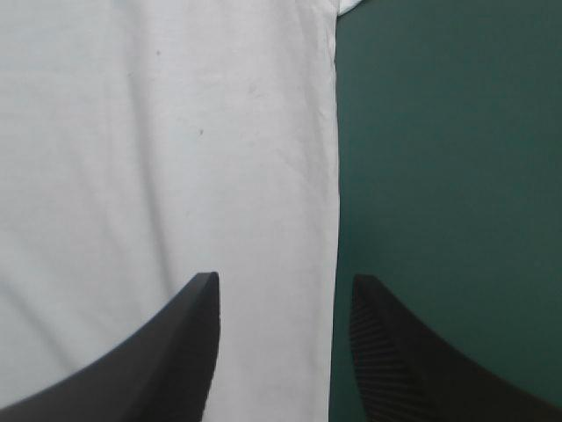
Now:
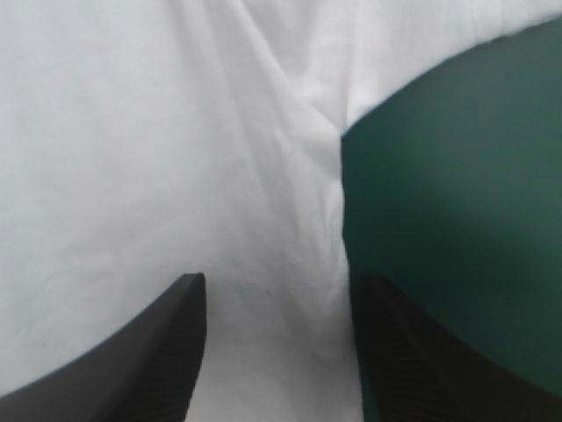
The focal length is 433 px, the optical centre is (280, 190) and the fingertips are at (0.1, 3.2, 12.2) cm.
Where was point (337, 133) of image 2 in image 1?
[334, 12]
